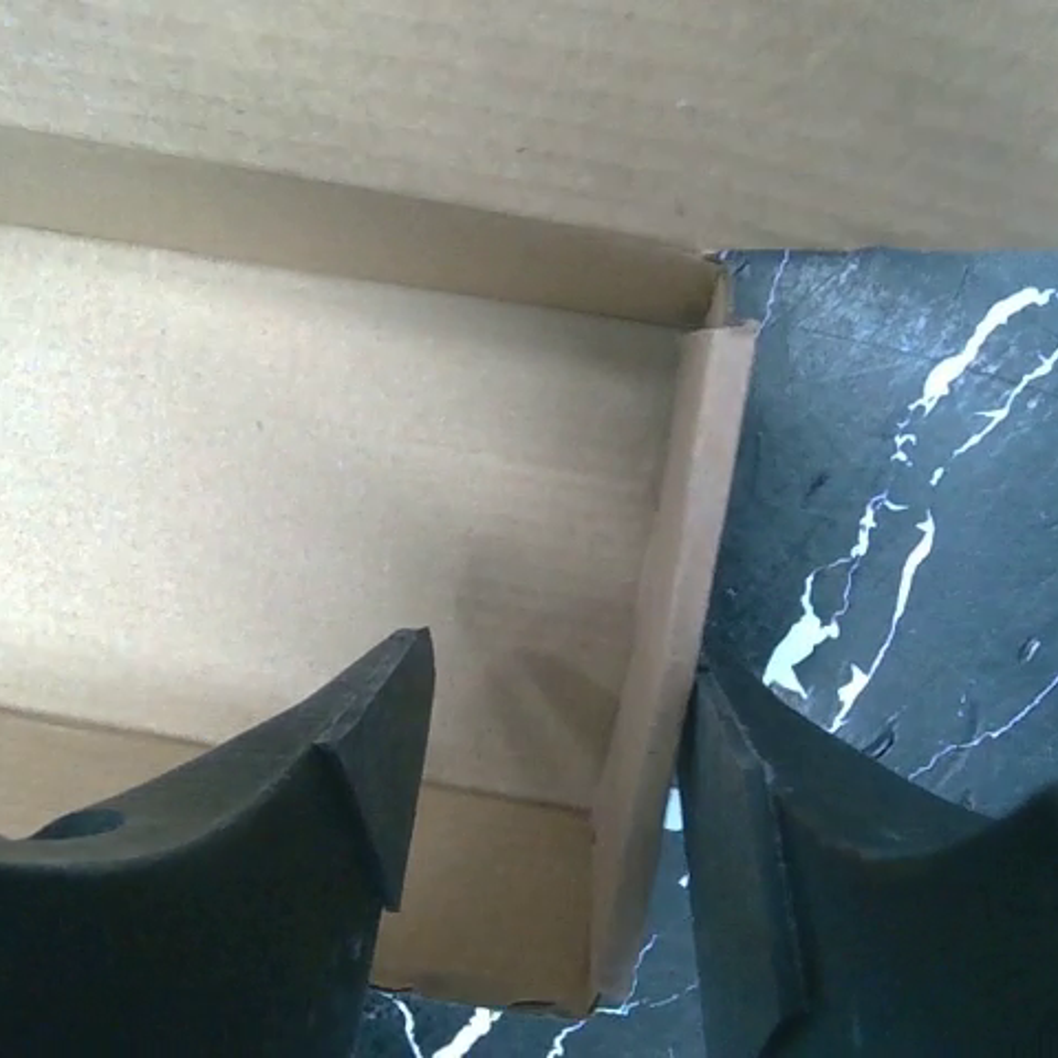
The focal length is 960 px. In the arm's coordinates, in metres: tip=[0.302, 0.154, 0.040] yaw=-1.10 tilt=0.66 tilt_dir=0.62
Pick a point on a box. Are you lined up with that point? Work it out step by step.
Box: at (208, 303)
Spot straight below the gripper: (566, 608)
Offset right in the picture ~ -0.061 m
Offset up in the picture ~ 0.055 m
Picture right, in the arm's axes = (cos(yaw), sin(yaw)) = (cos(-1.10), sin(-1.10)) = (0.454, -0.891)
Picture up, in the arm's axes = (-sin(yaw), cos(yaw)) = (0.891, 0.454)
Move = offset right * picture right + offset up * picture up = -0.061 * (0.454, -0.891) + 0.055 * (0.891, 0.454) = (0.021, 0.079) m
Target = tip + move = (0.302, 0.154) + (0.021, 0.079) = (0.323, 0.233) m
Length of the move = sqrt(0.021**2 + 0.079**2) = 0.082 m
Lined up (within 0.02 m)? 0.082 >= 0.02, so no
